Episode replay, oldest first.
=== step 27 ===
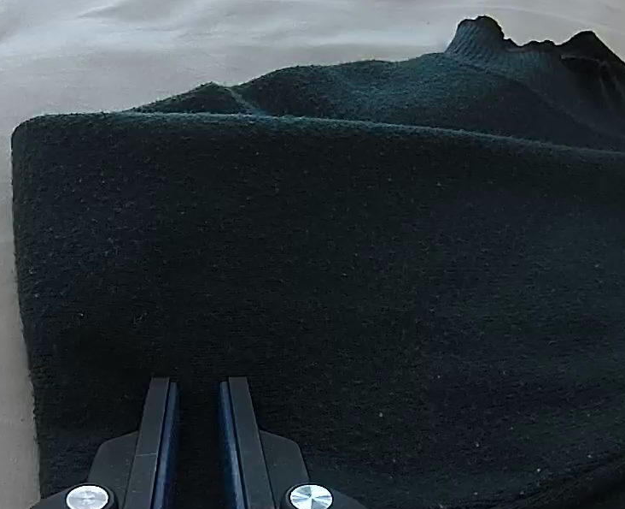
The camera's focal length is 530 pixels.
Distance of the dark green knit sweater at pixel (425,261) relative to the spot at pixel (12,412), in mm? 112 mm
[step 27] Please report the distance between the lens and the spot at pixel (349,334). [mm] 124 mm
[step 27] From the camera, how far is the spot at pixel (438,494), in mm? 101 mm
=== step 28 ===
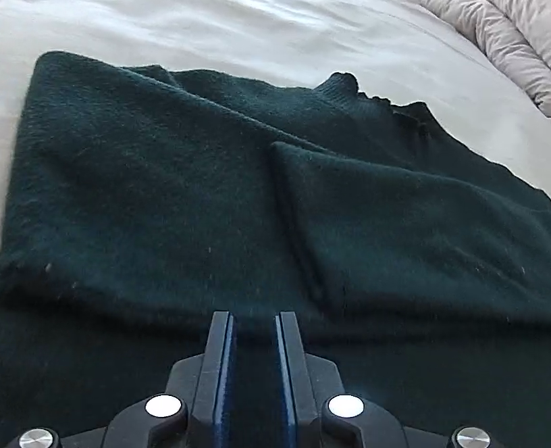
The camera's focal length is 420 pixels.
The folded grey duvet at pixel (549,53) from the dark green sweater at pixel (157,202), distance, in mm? 1026 mm
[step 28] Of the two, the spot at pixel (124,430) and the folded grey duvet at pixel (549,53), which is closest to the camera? the spot at pixel (124,430)
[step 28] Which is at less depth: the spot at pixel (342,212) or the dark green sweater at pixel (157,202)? the dark green sweater at pixel (157,202)
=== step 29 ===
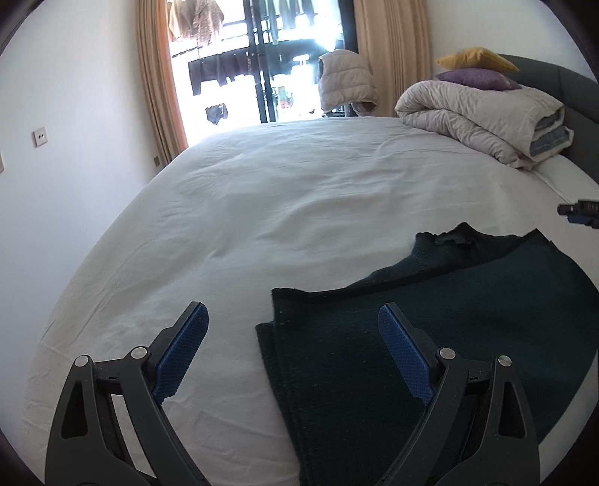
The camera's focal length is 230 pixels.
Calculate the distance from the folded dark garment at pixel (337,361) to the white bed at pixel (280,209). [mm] 273 mm
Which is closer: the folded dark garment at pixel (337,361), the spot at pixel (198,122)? the folded dark garment at pixel (337,361)
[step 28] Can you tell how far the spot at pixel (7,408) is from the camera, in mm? 93 mm
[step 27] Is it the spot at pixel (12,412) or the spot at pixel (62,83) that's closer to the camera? the spot at pixel (12,412)
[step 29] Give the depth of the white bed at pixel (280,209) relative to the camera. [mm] 387 mm
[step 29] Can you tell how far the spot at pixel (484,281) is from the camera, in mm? 196 mm
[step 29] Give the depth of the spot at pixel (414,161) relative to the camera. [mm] 552 mm
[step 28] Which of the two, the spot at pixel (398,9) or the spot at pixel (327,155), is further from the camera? the spot at pixel (398,9)
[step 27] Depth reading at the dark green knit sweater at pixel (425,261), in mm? 140 mm
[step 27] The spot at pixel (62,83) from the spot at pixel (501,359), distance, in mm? 206 mm
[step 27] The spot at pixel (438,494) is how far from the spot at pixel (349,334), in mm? 43 mm
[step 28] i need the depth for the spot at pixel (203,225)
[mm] 165 mm
